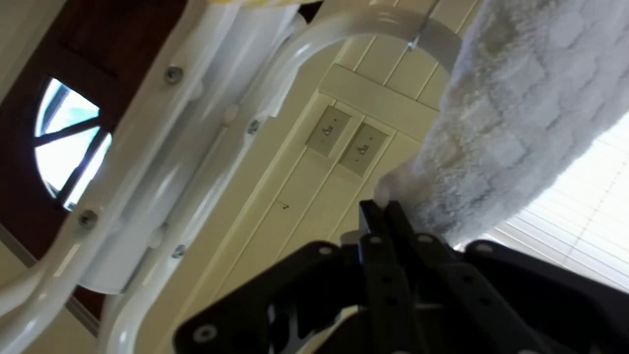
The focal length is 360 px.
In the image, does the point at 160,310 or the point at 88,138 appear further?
the point at 88,138

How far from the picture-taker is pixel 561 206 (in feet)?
2.406

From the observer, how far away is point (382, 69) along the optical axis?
882mm

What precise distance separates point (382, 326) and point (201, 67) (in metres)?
0.144

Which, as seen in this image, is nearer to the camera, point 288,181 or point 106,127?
point 288,181

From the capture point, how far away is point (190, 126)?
0.599 ft

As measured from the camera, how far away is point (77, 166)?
43.48 inches

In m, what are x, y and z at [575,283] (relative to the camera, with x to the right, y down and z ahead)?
(0.073, 0.029, 0.101)

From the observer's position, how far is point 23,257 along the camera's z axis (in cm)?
113.9

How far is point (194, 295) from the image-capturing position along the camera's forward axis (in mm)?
917

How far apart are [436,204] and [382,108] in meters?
0.738

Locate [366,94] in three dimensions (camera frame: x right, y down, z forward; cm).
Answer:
(12.2, -20.7, 88.0)

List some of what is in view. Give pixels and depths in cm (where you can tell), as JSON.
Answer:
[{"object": "white stand", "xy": [157, 162], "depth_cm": 17.9}, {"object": "white towel", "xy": [520, 108]}]

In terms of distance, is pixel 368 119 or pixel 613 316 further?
pixel 368 119

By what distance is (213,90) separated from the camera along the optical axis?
18.3 centimetres

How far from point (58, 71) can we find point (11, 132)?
256 millimetres

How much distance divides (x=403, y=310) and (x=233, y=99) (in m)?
0.145

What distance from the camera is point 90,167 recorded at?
109.9 centimetres
